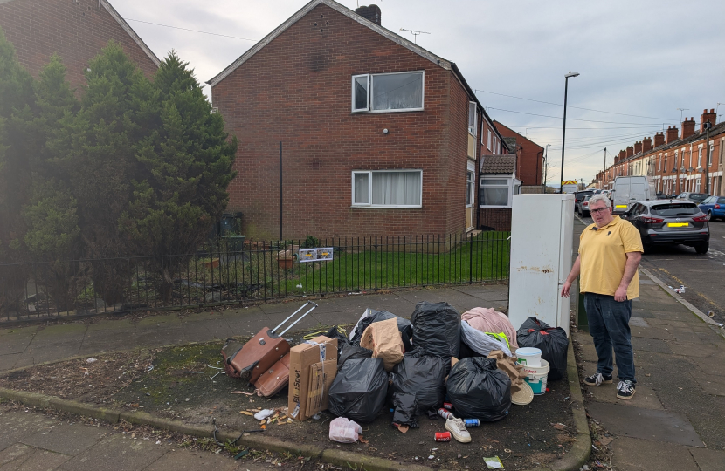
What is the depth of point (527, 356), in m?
4.41
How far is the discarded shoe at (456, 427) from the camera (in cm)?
364.5
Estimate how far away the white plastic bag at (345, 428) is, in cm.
358.2
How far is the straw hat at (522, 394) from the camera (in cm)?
419.1
